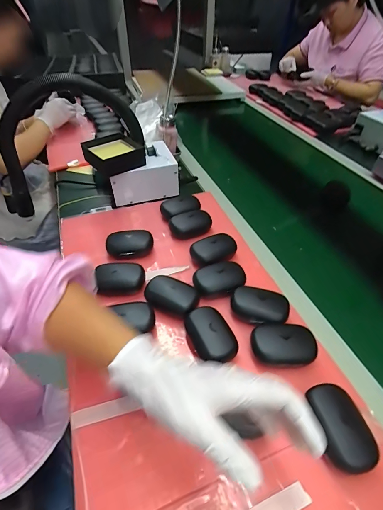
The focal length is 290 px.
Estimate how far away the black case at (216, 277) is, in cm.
48.2
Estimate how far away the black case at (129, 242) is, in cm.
55.1
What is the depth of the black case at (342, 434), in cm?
32.2
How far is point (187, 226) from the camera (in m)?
0.580
